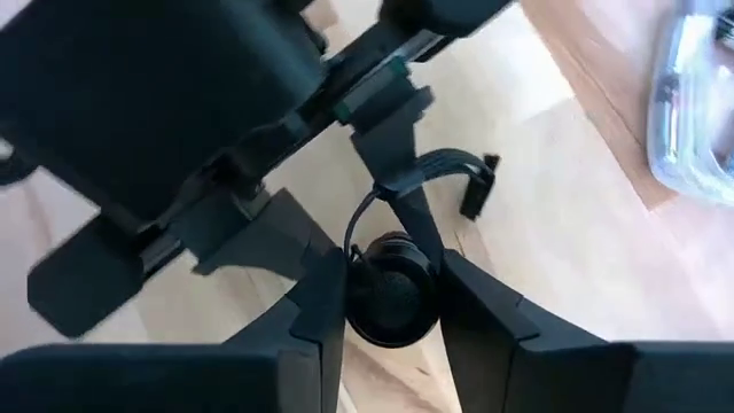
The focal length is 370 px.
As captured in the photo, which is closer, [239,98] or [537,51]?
[239,98]

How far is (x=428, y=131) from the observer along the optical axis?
0.674ft

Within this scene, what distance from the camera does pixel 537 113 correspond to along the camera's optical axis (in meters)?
0.200

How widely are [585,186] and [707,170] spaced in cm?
5.6

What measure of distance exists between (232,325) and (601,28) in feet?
0.853

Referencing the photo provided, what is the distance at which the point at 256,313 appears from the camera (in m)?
0.207

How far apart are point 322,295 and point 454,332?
32mm

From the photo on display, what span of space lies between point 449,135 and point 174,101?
0.156 meters

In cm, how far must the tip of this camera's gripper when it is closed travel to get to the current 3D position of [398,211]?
4.2

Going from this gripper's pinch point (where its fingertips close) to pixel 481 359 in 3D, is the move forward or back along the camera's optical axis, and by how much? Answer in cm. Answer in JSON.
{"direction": "back", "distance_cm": 3.9}

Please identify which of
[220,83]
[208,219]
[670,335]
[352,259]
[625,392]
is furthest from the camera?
[670,335]

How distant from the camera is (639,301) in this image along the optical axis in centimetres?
18.6

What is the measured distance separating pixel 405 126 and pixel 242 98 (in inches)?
2.77

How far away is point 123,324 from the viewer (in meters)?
0.213

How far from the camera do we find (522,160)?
0.199 meters

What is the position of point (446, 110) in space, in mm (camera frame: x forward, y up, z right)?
(205, 54, 44)

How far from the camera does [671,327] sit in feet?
0.602

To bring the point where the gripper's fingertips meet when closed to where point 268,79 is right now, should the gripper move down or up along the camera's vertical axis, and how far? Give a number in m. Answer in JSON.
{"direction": "up", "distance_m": 0.044}

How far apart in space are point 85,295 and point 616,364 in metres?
0.145

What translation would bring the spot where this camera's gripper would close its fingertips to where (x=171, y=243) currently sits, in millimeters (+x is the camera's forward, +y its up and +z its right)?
(18, 6, -78)

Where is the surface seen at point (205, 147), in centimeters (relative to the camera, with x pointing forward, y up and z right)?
(7.8, 1.3, -3.4)

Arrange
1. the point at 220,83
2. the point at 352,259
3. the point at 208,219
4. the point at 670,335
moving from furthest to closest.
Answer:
the point at 670,335 → the point at 208,219 → the point at 352,259 → the point at 220,83

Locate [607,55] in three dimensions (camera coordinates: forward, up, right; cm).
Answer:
(19.8, 8.2, 13.0)

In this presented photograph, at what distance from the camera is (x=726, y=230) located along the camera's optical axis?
0.607ft

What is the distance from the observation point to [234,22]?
0.227ft

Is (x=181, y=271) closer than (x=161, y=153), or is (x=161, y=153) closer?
(x=161, y=153)

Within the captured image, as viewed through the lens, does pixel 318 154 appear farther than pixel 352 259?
Yes
